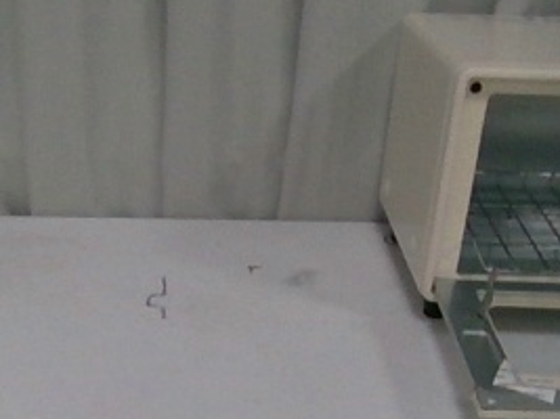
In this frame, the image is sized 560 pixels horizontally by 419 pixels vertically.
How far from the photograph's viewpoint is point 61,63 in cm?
74.1

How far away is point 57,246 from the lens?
2.531ft

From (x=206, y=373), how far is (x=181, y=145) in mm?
265

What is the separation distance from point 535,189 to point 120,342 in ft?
1.298

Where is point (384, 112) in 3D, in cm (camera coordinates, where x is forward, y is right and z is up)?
(77.3, 9.1, 8.4)

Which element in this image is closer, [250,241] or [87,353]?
[87,353]

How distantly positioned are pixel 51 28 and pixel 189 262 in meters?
0.234

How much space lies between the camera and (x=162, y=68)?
75.0 cm

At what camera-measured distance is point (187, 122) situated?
770 millimetres

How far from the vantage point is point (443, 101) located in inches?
24.01

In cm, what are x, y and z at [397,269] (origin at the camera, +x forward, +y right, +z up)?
(76.0, 10.3, -5.5)

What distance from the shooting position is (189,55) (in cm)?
74.5

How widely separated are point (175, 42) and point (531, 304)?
0.365m

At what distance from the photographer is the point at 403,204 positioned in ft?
2.322

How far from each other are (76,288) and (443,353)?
305mm

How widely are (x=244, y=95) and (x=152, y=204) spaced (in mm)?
136

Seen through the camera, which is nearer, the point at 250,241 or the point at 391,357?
the point at 391,357

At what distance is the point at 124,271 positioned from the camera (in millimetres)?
733

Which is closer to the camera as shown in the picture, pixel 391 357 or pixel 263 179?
pixel 391 357

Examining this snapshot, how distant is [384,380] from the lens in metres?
0.587

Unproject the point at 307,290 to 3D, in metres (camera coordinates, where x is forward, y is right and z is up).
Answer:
(0.717, 0.022, -0.070)
